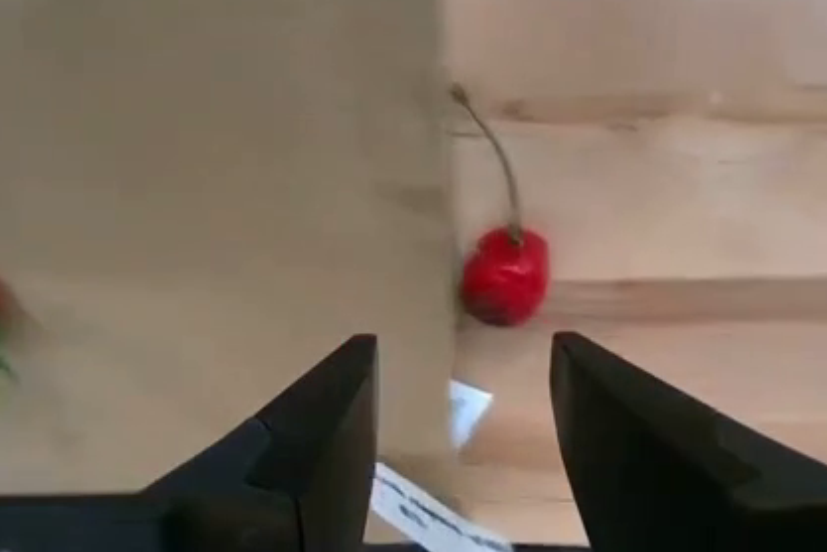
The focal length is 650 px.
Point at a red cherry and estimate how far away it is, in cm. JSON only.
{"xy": [508, 265], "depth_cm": 13.7}
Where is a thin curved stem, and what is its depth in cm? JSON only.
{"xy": [455, 90], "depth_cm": 13.5}
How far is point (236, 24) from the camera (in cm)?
13.4
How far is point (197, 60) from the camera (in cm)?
13.8
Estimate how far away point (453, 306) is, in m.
0.160
